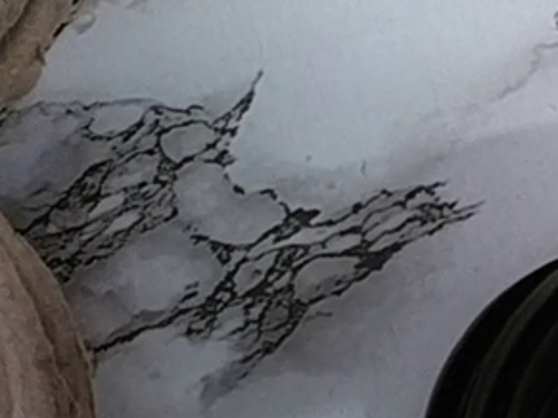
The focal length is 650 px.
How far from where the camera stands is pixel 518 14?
0.487 feet

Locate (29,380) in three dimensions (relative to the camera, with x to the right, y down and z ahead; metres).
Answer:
(-0.037, 0.024, 0.088)

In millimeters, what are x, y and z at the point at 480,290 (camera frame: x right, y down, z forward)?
(45, 18, 140)

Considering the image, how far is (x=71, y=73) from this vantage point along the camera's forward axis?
0.498ft

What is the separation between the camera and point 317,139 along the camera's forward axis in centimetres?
14.7

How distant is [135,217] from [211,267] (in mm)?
21

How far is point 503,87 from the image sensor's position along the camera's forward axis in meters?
0.146

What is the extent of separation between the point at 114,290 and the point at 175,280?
15mm

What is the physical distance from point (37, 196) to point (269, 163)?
0.056 meters

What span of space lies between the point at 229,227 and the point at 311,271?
0.069ft

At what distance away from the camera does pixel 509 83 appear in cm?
14.6

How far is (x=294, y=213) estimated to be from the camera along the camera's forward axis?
0.145 m

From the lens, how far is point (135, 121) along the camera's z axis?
0.490 ft

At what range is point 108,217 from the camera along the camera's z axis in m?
0.147

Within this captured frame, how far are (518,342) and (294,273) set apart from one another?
0.178 ft

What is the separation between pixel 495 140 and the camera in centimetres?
14.4

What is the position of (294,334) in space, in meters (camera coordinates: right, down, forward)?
(0.003, 0.028, 0.141)
